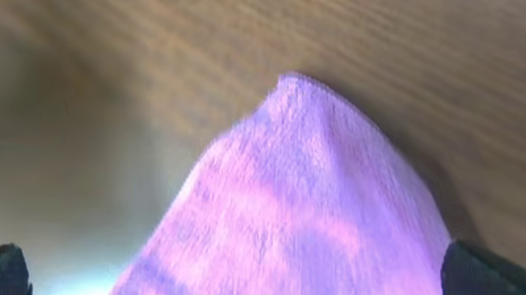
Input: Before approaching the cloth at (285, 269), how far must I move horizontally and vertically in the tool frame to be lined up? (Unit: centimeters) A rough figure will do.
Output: right 3 centimeters and down 10 centimeters
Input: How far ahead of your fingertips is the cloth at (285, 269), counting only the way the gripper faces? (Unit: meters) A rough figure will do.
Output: 0.10 meters
